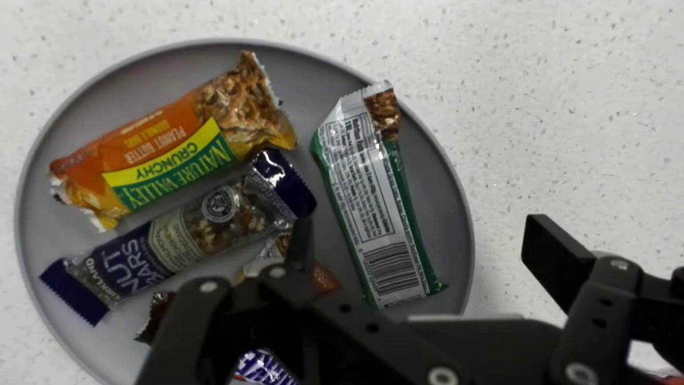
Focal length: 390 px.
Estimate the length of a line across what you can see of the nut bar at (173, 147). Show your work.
Actual size ≈ 12.5 cm
Endpoints: (64, 202), (275, 96)
Size in pixels = √((275 - 64)² + (202 - 96)²) = 236 px
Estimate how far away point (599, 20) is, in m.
0.20
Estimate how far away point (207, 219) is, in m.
0.21
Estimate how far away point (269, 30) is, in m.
0.20
